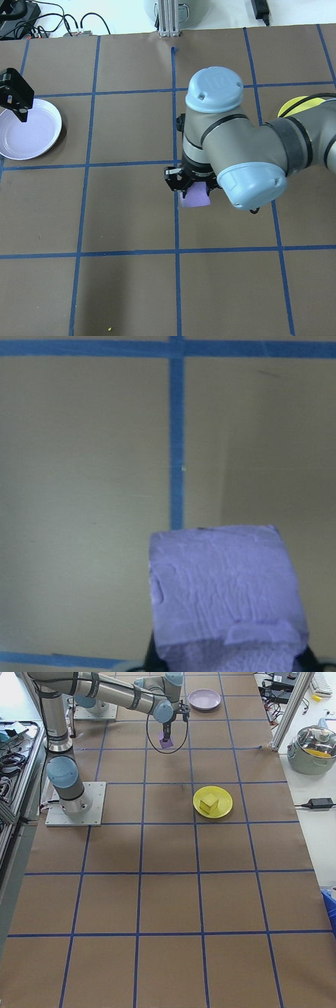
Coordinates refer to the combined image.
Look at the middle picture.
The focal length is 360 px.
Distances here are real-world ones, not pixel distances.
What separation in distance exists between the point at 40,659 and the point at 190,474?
0.652 feet

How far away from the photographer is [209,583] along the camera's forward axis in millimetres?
122

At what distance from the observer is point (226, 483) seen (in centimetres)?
23.9

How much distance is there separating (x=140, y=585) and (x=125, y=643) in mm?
53

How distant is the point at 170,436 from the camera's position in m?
0.24

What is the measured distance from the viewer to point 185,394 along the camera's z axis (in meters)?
0.23

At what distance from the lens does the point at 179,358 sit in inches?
8.76

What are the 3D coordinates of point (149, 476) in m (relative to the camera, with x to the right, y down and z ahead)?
(-0.013, -0.019, 0.245)

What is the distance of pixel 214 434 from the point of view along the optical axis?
232 millimetres

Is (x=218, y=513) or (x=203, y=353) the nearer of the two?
(x=203, y=353)

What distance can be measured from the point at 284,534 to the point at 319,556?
3.0 centimetres

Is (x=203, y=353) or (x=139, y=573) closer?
(x=203, y=353)

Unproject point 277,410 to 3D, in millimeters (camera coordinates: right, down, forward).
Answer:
(69, -60, 222)

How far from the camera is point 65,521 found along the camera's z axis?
26.3 cm

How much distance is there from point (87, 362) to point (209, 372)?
7.8cm

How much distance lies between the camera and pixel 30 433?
0.25 meters

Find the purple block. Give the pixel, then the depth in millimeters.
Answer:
(225, 589), 120 millimeters

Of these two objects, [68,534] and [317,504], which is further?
[68,534]
